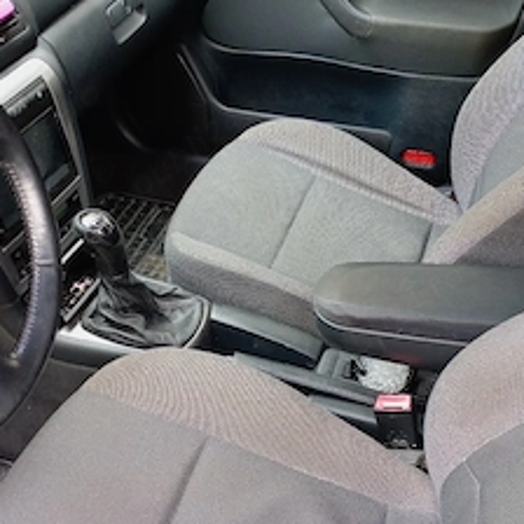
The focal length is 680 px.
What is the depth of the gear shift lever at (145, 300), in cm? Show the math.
Edge pixels: (75, 218), (201, 333)
True size: about 24.5 cm
Size in the image = sqrt((201 - 75)^2 + (333 - 218)^2) = 171 px
Distance = focal length * true size / size in the image = 680 * 24.5 / 171 = 97.4 cm
